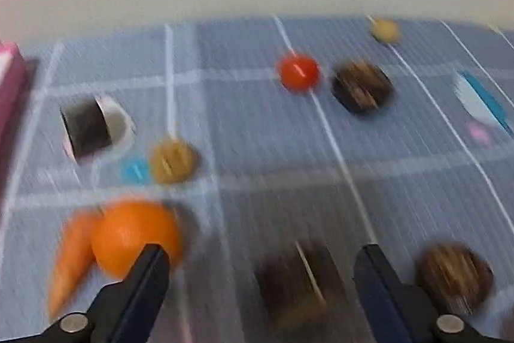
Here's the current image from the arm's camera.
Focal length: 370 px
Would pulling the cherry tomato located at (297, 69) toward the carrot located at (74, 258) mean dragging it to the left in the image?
yes
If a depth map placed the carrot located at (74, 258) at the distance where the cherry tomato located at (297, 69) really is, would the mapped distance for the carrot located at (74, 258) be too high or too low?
too high
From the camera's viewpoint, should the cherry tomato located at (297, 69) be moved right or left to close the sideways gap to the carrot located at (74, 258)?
left
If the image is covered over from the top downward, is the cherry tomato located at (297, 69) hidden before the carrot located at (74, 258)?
yes
